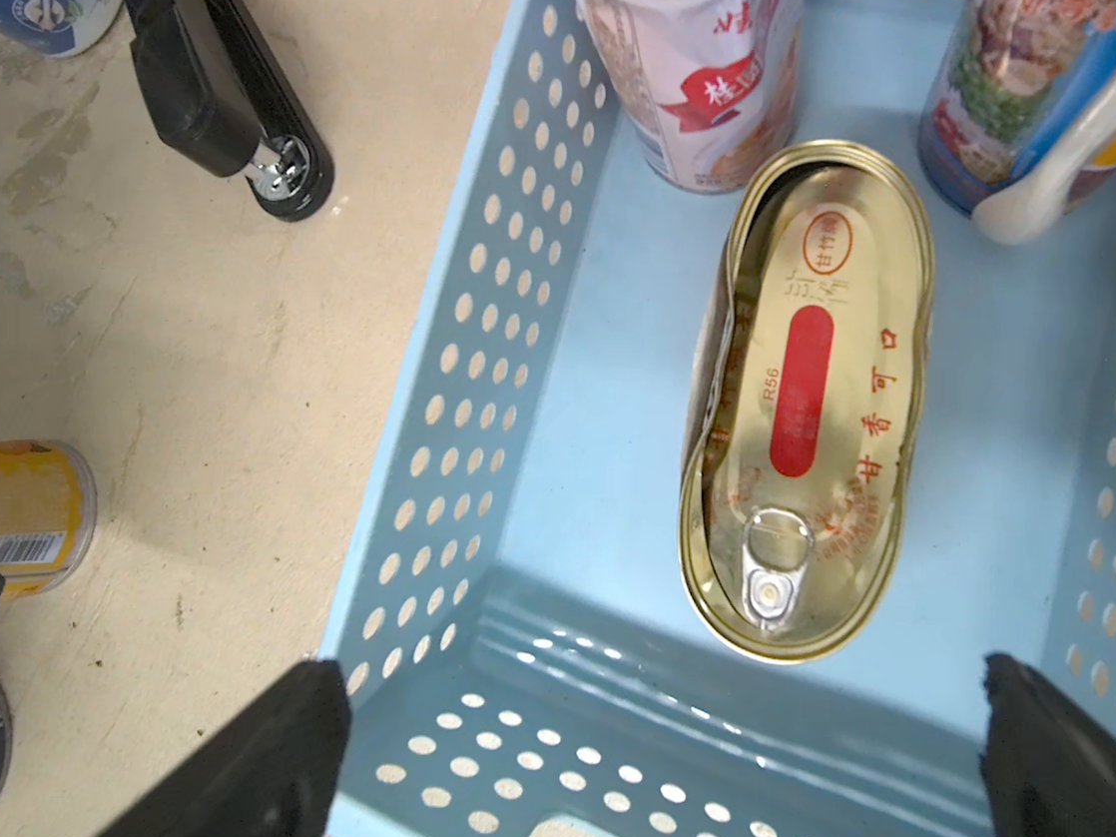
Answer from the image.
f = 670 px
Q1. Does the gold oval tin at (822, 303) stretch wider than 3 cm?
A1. Yes.

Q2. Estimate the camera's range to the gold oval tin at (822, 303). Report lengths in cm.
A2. 21.6 cm.

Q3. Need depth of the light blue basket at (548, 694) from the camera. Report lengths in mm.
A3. 244 mm.

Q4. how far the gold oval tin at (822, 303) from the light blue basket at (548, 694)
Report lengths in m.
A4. 0.163 m.

